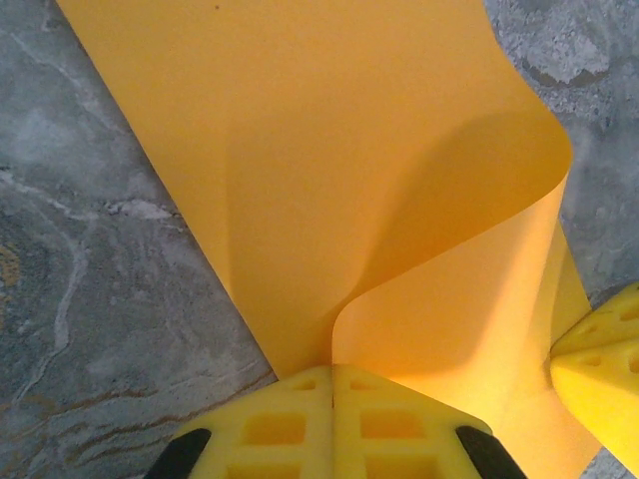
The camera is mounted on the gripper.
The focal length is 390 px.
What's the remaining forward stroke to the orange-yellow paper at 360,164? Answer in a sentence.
The fingertips would draw level with the orange-yellow paper at 360,164 after a forward move of 2.4 cm.

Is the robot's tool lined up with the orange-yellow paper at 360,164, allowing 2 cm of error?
no

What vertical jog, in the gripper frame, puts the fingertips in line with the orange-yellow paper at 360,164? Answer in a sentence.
In the tool frame, the vertical correction needed to align with the orange-yellow paper at 360,164 is 4.8 cm up.

